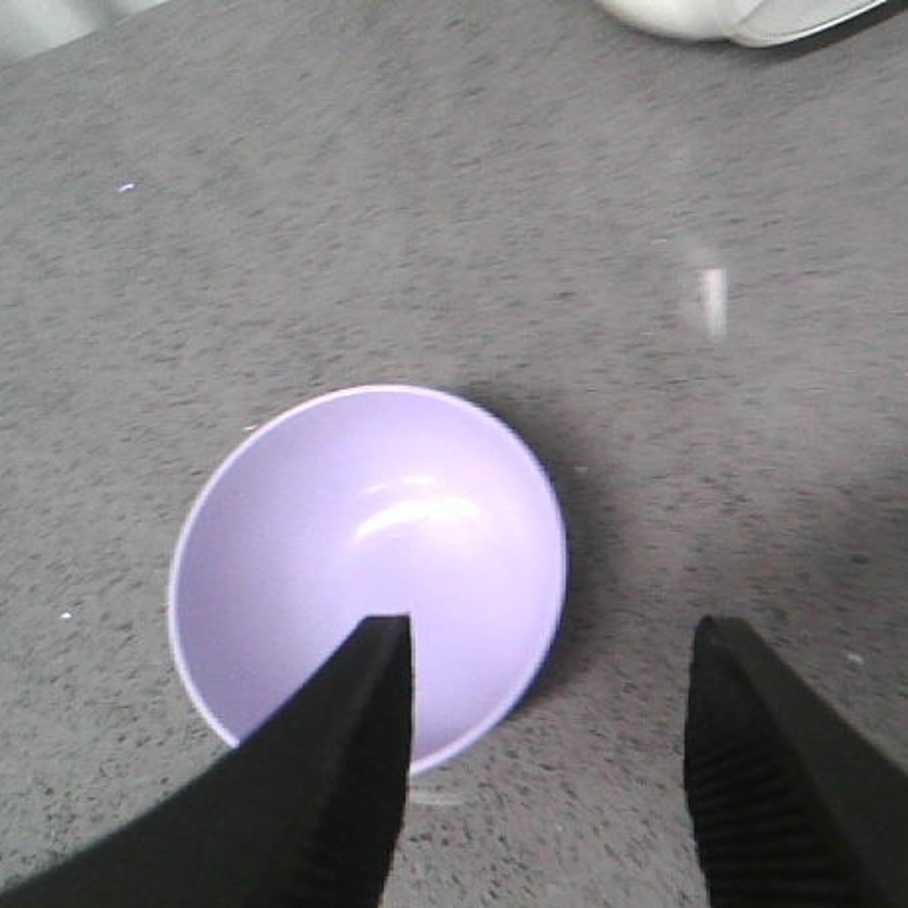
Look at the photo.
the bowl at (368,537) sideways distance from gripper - 6.4 cm to the left
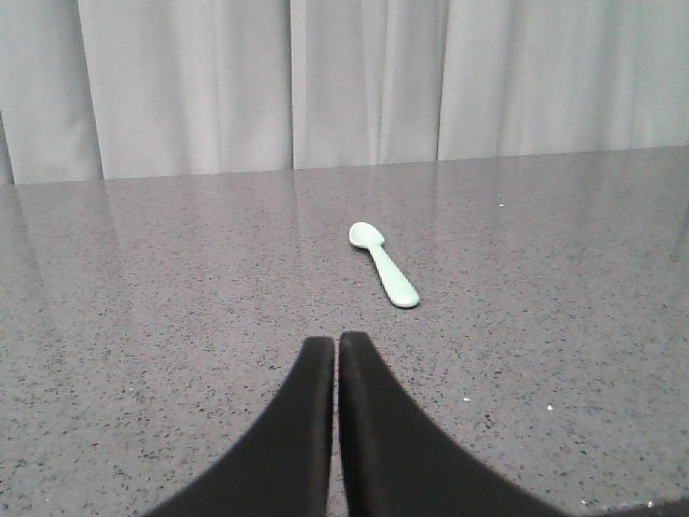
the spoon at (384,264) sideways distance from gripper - 4.9 cm to the right
